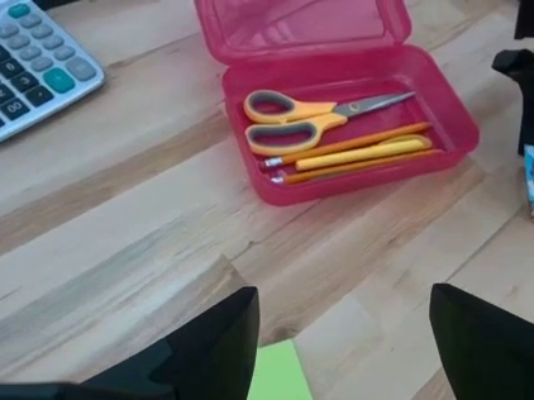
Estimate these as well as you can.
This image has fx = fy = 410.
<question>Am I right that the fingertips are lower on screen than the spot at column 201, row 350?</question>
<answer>No</answer>
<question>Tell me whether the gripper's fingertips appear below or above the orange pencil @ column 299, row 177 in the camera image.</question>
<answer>Below</answer>
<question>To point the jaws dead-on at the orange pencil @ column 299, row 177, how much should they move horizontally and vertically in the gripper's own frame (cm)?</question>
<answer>Left 1.6 centimetres / down 2.3 centimetres</answer>
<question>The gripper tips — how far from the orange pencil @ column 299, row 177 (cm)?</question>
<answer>Around 26.3 centimetres</answer>
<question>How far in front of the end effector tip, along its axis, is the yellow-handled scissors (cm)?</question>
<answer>Around 30.9 centimetres</answer>
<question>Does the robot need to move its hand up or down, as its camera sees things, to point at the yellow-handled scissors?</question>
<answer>Up</answer>
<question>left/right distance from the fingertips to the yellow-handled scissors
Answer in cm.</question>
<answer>Left 1.3 centimetres</answer>
